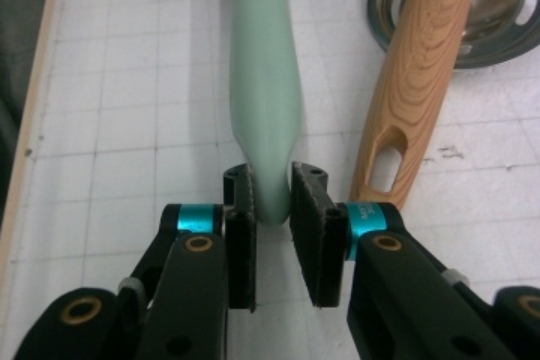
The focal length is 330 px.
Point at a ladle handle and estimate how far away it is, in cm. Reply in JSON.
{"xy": [414, 78], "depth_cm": 11.0}
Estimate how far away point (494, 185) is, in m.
0.116
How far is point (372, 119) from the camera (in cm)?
11.5
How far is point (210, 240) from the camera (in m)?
0.067
